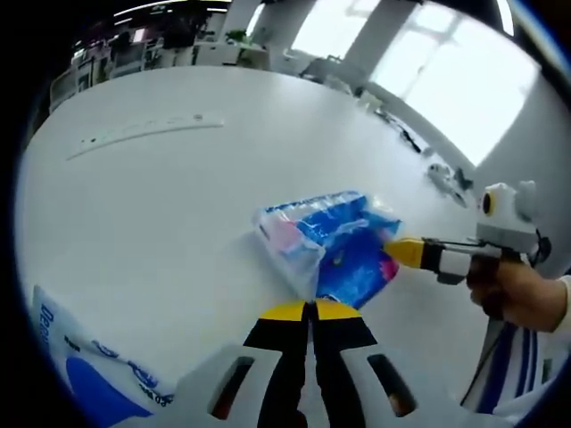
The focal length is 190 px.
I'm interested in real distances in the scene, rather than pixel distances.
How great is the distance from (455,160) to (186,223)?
2.32 metres

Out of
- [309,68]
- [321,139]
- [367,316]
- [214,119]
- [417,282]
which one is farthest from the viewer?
[309,68]

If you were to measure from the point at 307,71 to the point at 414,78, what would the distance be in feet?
4.49

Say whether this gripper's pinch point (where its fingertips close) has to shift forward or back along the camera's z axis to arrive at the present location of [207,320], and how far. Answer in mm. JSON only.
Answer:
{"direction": "back", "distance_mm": 18}

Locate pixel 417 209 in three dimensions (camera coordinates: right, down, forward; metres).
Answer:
(0.229, -0.022, 0.333)

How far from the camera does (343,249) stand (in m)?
0.15

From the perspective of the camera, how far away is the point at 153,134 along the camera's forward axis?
188 millimetres

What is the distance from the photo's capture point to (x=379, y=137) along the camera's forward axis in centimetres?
54.0

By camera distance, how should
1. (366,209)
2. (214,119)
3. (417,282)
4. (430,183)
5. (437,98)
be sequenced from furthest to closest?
(437,98), (430,183), (214,119), (417,282), (366,209)

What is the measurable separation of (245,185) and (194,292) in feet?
0.40

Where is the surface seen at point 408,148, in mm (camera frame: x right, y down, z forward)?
(431, -295, 656)

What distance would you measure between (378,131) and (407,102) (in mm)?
1837

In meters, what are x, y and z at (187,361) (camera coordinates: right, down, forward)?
(-0.077, 0.094, 0.081)

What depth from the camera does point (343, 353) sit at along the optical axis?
2.27 inches

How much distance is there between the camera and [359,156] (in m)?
0.36

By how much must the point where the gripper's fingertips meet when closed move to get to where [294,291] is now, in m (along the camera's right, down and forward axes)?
(-0.005, 0.008, 0.023)

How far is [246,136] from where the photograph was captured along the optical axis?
254mm

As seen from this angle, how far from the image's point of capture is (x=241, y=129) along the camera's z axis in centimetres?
26.3

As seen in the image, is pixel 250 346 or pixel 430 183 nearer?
pixel 250 346

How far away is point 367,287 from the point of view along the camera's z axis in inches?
5.83

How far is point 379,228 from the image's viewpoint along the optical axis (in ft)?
0.57

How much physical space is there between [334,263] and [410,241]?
9.1cm

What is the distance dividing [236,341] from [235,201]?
12.7 centimetres

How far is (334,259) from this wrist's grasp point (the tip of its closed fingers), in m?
0.04

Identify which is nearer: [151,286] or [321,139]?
[151,286]

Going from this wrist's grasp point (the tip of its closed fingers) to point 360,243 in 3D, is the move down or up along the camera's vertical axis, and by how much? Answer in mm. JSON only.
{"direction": "up", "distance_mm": 30}

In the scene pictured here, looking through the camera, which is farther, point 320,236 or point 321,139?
point 321,139
